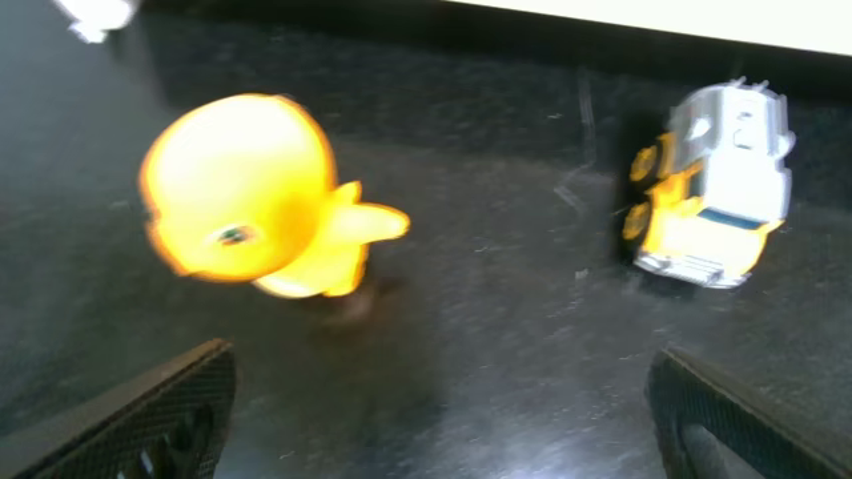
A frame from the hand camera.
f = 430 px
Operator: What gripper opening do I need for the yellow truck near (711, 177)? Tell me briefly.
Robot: The yellow truck near (711, 177) is roughly 8.9 centimetres across.
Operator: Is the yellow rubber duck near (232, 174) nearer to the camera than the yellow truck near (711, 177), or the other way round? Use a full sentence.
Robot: The yellow truck near (711, 177) and the yellow rubber duck near (232, 174) differ in depth, and the closer of them is the yellow rubber duck.
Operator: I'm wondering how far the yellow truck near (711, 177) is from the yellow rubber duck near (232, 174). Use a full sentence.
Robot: The vector from the yellow rubber duck near (232, 174) to the yellow truck near (711, 177) has a length of 22.8 centimetres.
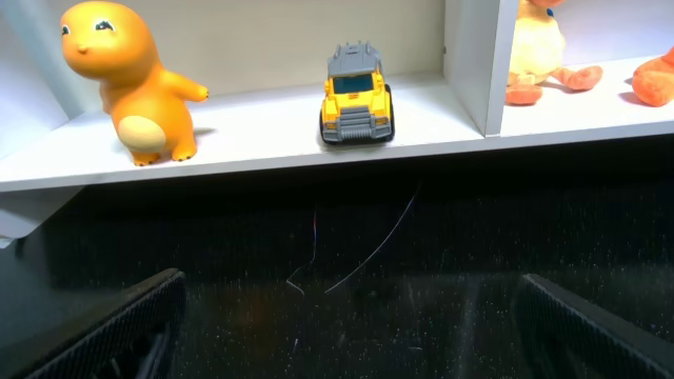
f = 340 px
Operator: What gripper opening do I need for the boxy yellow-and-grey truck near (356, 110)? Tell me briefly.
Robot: The boxy yellow-and-grey truck near (356, 110) is roughly 5.5 centimetres across.
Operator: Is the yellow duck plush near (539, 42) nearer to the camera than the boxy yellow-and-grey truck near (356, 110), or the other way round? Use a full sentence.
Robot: The boxy yellow-and-grey truck near (356, 110) and the yellow duck plush near (539, 42) differ in depth, and the closer of them is the boxy yellow-and-grey truck.
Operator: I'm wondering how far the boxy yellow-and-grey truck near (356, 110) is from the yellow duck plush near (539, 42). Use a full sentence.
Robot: The vector from the yellow duck plush near (539, 42) to the boxy yellow-and-grey truck near (356, 110) has a length of 19.0 centimetres.
